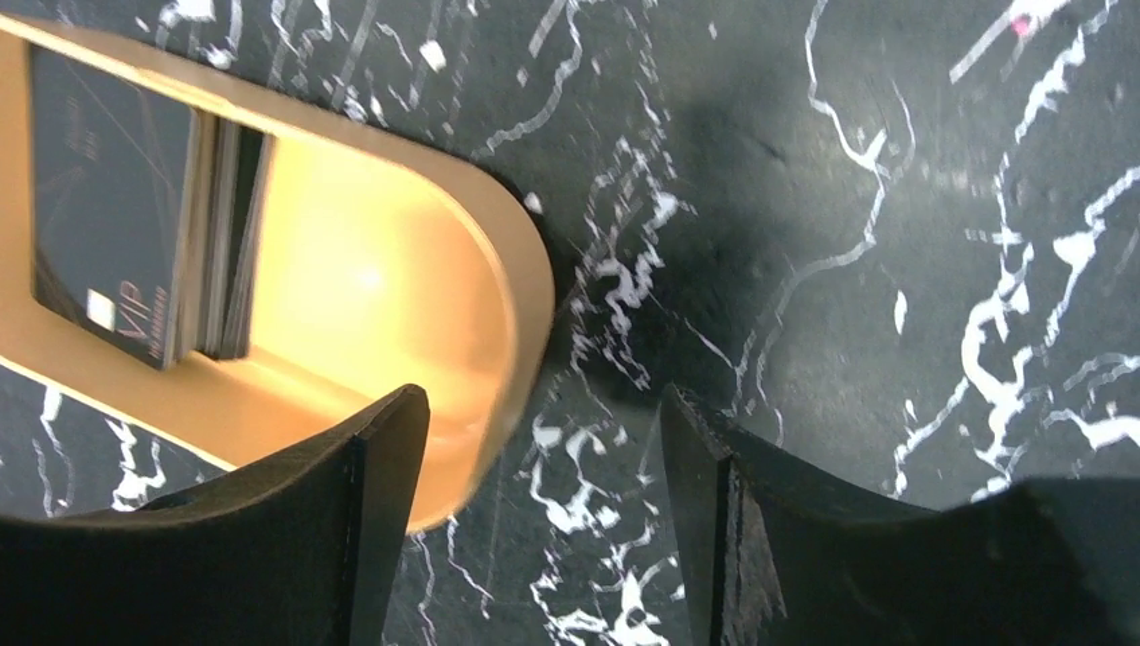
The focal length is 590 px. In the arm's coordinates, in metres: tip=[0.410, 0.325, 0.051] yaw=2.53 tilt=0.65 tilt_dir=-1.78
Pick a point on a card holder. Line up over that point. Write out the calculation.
Card holder: at (405, 290)
Spot straight below the gripper: (572, 359)
Error right in the picture ≈ -0.052 m
Error up in the picture ≈ 0.020 m
Picture right, in the arm's axes = (cos(yaw), sin(yaw)) = (cos(2.53), sin(2.53)) = (-0.819, 0.574)
Picture up, in the arm's axes = (-sin(yaw), cos(yaw)) = (-0.574, -0.819)
Move = error right · picture right + error up · picture up = -0.052 · (-0.819, 0.574) + 0.020 · (-0.574, -0.819) = (0.031, -0.046) m
New position = tip + move = (0.410, 0.325) + (0.031, -0.046) = (0.441, 0.279) m
Distance to move = √(0.031² + (-0.046)²) = 0.055 m
Lined up to begin with (within 0.02 m)? 0.055 ≥ 0.02, so no
